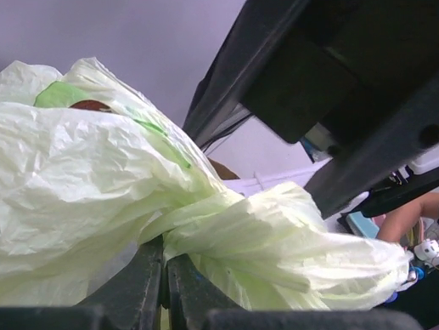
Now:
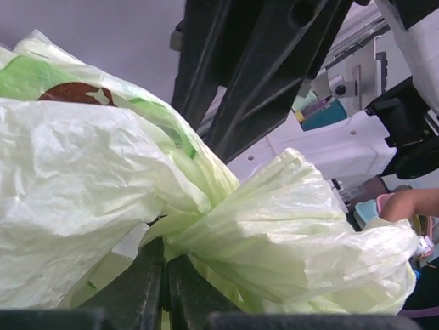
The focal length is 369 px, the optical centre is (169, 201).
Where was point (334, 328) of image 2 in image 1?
on the gripper
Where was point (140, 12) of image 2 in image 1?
[126, 33]
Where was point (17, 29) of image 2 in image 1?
out of view
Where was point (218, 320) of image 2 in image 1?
on the gripper
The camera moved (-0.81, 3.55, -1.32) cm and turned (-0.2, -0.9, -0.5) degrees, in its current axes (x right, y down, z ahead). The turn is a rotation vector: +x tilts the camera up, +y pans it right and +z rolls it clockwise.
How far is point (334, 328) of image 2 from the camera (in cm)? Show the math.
In image 1: it moves with the camera, so can't triangulate
Estimated depth ≈ 3.3 cm
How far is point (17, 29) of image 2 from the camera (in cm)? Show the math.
In image 1: out of view, so can't triangulate
Estimated depth ≈ 50.1 cm
